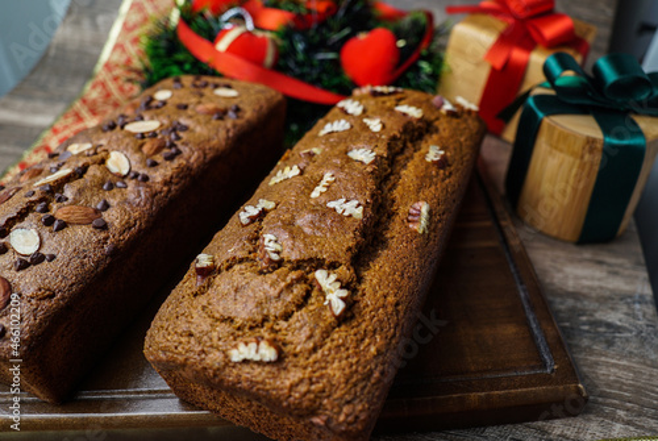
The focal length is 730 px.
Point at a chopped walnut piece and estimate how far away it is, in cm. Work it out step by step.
Location: (254, 352)
Endpoints: (229, 353), (278, 349)
Size in pixels = sqrt((278 - 229)**2 + (353 - 349)**2) = 49 px
Actual size ~ 2.1 cm
Distance from the camera = focal length * actual size / size in pixels = 730 * 2.1 / 49 = 31.3 cm
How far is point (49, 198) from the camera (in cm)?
36.6
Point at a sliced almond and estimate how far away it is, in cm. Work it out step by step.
Location: (76, 215)
Endpoints: (54, 213), (99, 215)
Size in pixels = sqrt((99 - 54)**2 + (215 - 213)**2) = 45 px
Actual size ~ 2.2 cm
Distance from the camera = focal length * actual size / size in pixels = 730 * 2.2 / 45 = 35.7 cm
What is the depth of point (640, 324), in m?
0.403
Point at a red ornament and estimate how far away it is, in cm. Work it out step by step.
Location: (248, 45)
Endpoints: (217, 36), (278, 54)
Size in pixels = sqrt((278 - 217)**2 + (54 - 36)**2) = 64 px
Actual size ~ 4.2 cm
Distance from the camera = focal length * actual size / size in pixels = 730 * 4.2 / 64 = 47.9 cm
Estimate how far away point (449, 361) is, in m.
0.360
